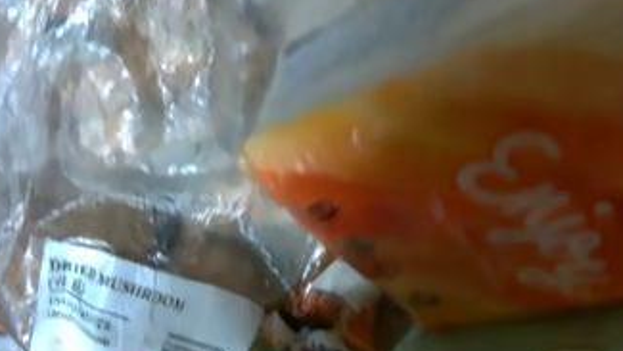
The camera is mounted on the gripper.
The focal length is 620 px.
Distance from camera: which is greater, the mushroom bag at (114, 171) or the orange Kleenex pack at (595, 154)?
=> The mushroom bag
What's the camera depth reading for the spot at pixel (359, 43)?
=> 75 millimetres
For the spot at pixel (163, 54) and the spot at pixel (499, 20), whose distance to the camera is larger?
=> The spot at pixel (163, 54)
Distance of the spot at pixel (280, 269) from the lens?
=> 127 millimetres
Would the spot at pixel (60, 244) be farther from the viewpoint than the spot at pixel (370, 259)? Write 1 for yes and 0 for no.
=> 1
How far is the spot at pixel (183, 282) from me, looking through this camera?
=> 127 millimetres
